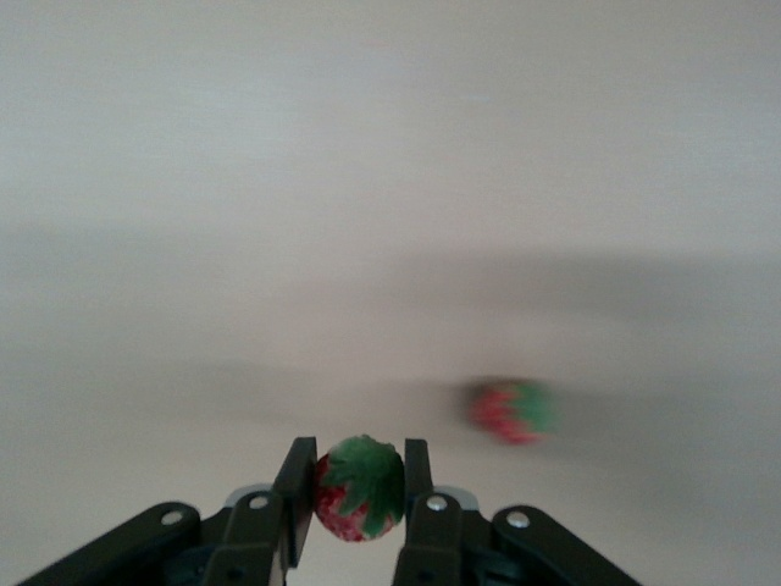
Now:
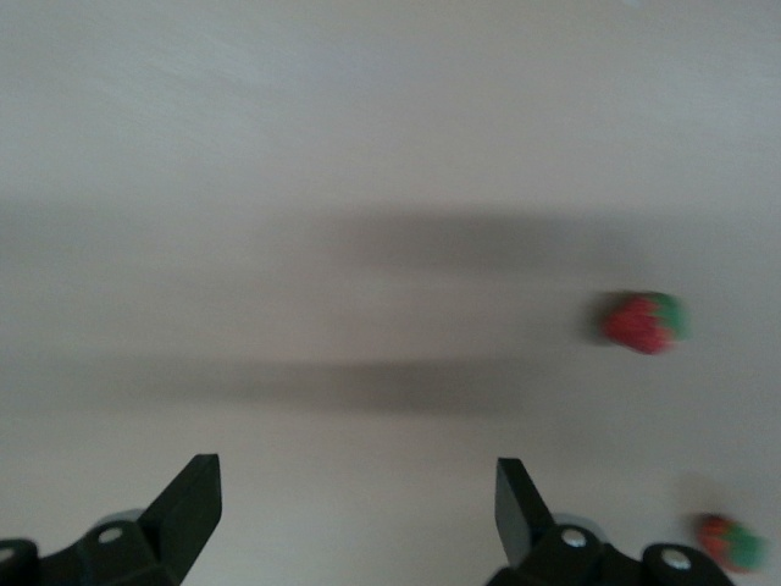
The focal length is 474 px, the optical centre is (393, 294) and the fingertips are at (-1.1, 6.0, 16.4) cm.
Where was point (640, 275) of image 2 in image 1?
[515, 361]
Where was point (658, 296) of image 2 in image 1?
[526, 384]
